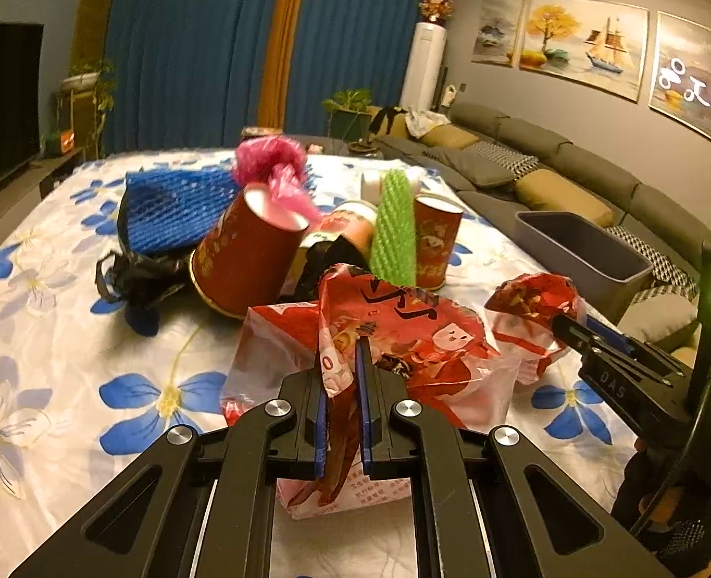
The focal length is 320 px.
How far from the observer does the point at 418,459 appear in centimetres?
6.4

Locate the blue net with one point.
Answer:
(176, 209)

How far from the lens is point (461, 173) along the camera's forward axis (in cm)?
186.0

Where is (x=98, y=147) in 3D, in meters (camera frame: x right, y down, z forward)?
(-1.881, -1.004, 1.574)

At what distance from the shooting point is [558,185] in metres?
1.561

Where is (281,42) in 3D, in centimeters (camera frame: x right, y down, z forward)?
(-70.9, -240.4, 236.8)

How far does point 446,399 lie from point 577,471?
0.174m

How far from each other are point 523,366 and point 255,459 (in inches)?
8.61

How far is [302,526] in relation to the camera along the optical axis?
0.128m

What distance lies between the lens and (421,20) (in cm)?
255.9

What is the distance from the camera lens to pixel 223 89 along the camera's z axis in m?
2.472

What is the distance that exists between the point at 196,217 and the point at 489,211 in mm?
1536

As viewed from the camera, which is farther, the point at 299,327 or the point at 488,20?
the point at 488,20

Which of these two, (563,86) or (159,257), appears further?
(563,86)

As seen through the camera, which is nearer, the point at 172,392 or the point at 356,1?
the point at 172,392

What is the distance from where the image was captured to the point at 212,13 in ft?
6.263

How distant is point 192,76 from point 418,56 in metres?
2.331

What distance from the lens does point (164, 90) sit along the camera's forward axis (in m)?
2.228
